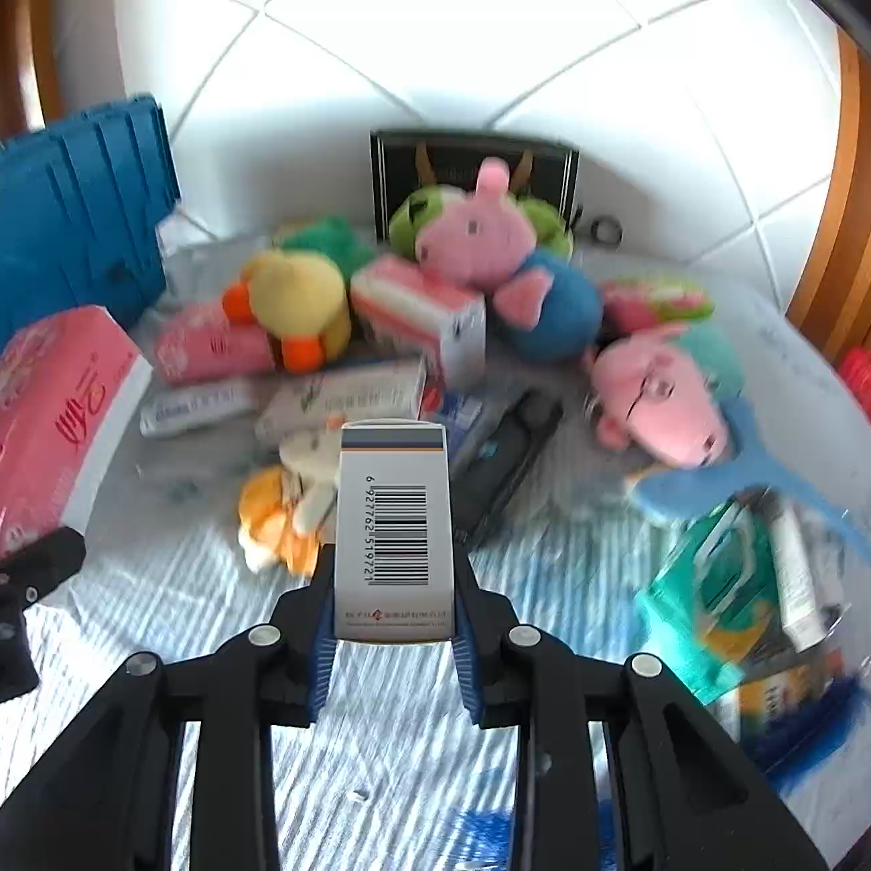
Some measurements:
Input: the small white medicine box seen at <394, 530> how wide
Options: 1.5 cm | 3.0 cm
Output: 3.0 cm
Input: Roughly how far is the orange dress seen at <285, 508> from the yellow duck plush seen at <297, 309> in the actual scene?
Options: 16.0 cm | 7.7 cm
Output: 16.0 cm
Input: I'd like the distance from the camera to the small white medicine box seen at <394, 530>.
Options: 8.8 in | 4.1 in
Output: 4.1 in
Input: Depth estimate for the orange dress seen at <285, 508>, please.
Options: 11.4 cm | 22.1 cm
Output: 22.1 cm
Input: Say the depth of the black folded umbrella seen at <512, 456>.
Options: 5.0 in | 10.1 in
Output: 10.1 in
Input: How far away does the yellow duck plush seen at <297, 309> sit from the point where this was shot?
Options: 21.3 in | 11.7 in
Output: 11.7 in
